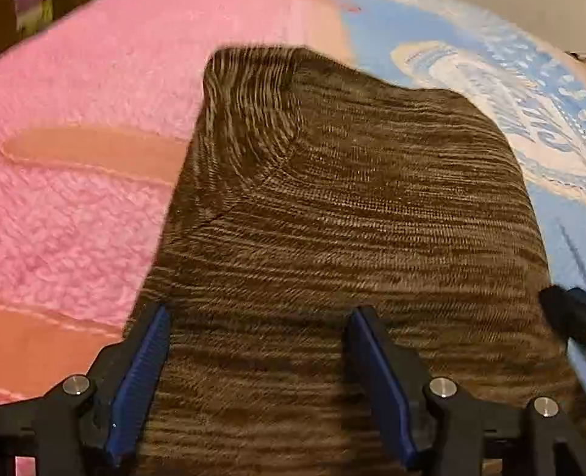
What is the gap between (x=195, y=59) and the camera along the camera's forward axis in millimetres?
261

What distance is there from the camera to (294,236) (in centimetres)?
13.9

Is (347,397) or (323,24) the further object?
(323,24)

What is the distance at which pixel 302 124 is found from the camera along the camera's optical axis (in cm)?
17.6

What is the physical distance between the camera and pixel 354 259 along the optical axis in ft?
0.455

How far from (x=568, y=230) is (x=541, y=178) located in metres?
0.059

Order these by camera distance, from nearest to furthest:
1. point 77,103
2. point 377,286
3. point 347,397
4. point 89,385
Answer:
point 89,385, point 347,397, point 377,286, point 77,103

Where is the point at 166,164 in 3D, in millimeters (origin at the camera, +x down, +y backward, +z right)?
(-37, -176, -63)

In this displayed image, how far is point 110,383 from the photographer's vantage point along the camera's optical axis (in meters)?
0.073

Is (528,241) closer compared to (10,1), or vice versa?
(528,241)

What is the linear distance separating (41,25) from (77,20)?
157.1 cm

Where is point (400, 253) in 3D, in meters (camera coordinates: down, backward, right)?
(0.006, -0.143, 0.042)

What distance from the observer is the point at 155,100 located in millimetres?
212

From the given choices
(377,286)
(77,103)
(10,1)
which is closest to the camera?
(377,286)

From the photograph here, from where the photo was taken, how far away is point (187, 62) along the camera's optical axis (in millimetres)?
256

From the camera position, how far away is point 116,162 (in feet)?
0.558

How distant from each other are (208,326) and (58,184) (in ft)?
0.350

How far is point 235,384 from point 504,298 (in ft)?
0.367

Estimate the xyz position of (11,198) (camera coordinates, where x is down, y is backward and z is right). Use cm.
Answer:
(-1.7, -14.1, -13.3)

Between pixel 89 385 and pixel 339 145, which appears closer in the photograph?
pixel 89 385

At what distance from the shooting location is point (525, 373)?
126mm

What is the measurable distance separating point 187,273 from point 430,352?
0.298 feet

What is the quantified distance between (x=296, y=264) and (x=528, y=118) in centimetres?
38.7
